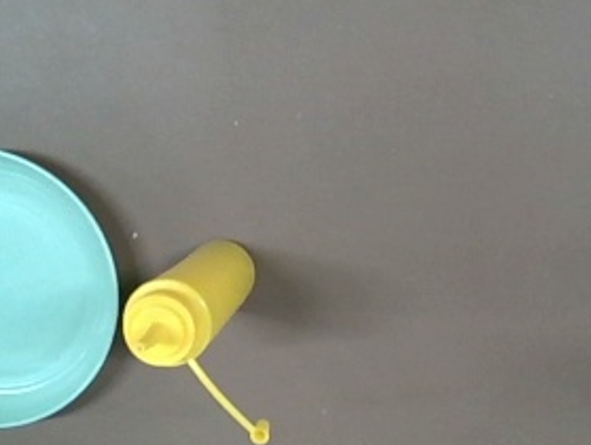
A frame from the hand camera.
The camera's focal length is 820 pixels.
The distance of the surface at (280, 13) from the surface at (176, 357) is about 24 cm.
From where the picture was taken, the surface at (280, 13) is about 54 cm away.
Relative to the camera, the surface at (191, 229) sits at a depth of 57 cm.
